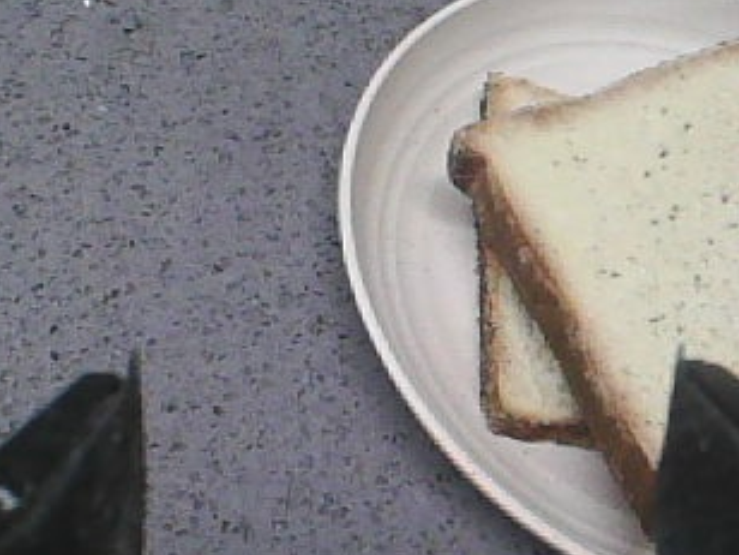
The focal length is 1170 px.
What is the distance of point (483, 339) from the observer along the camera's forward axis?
303 mm

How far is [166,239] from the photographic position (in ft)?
1.022

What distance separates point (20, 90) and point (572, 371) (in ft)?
0.555

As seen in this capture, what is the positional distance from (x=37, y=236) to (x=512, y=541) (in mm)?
141

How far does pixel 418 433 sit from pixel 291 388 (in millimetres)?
34

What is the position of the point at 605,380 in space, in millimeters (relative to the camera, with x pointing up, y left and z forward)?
(-24, -54, 273)

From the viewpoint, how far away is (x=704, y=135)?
297 mm

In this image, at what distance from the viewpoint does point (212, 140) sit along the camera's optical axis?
330 millimetres

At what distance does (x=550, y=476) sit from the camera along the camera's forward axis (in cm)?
29.3

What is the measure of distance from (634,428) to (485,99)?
0.365 feet

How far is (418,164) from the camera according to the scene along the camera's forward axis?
13.11 inches

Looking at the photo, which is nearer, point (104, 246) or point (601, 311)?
point (601, 311)

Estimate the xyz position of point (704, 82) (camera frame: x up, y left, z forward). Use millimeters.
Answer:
(51, -88, 303)

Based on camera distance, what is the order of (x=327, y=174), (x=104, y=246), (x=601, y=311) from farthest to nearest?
(x=327, y=174)
(x=104, y=246)
(x=601, y=311)

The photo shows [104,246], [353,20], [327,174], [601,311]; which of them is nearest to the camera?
[601,311]

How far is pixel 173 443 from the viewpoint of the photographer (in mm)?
284

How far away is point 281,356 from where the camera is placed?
0.301 metres

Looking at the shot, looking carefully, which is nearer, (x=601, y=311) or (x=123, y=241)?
(x=601, y=311)

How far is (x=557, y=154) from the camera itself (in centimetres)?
29.0

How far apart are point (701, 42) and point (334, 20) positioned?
0.118 m

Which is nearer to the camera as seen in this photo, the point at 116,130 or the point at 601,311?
the point at 601,311

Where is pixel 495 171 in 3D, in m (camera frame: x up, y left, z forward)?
(0.026, -0.031, 0.288)

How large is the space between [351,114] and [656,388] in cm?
12.6
